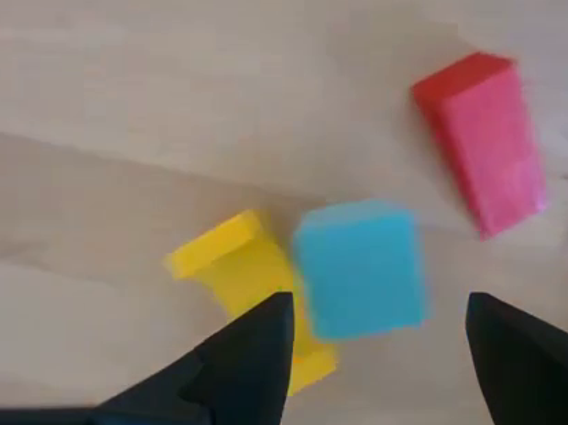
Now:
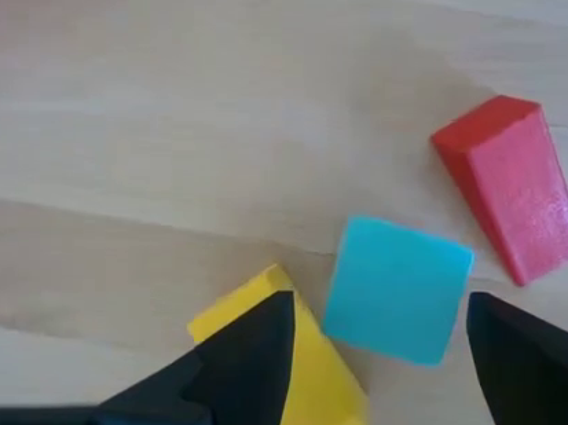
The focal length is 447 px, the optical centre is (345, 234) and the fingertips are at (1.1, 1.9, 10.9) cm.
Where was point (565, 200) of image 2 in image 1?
[533, 158]
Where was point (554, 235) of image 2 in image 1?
[521, 191]
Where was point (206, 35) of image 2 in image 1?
out of view
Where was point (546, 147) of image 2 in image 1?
[520, 106]
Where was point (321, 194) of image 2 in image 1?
[299, 140]
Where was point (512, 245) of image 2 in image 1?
[481, 198]
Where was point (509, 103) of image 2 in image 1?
[487, 60]
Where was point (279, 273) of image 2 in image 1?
[255, 219]
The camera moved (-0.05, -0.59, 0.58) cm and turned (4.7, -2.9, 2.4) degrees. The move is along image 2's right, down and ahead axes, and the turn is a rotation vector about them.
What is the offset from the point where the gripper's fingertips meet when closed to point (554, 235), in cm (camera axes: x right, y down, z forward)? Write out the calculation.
Same point in image 1: (521, 191)
Lens distortion: small
With the camera's turn undone = (521, 191) rotated by (-4.7, 2.9, -2.4) degrees = (545, 219)
Shift in y = 219 - 235 = -16 px
Pixels from centre = 219 - 234 = -15 px
Depth = (focal length * move down - pixels from centre * move ahead) / shift = (447 * (-0.59) - (-15) * 0.58) / (-16) = (-263.73 - (-8.7)) / (-16) = -255.03 / (-16) = 15.9 cm
Right of the camera = (x - centre x) * depth / focal length = (554 - 345) * 15.9 / 447 = 7.4 cm
Down from the camera = (y - centre y) * depth / focal length = (235 - 234) * 15.9 / 447 = 0.0 cm
Offset = (right, down, depth) - fingertips = (7.4, 0.0, 15.9) - (1.1, 1.9, 10.9) = (6.3, -1.9, 5.0) cm
Between the fingers? no
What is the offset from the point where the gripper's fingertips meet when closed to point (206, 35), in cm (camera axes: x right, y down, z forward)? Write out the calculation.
Same point in image 1: out of view, so can't triangulate
Depth by eye ≈ 15.3 cm
Right of the camera = (x - centre x) * depth / focal length = (206 - 345) * 15.3 / 447 = -4.8 cm
Down from the camera = (y - centre y) * depth / focal length = (35 - 234) * 15.3 / 447 = -6.8 cm
Offset = (right, down, depth) - fingertips = (-4.8, -6.8, 15.3) - (1.1, 1.9, 10.9) = (-5.9, -8.7, 4.4) cm
Between the fingers? no
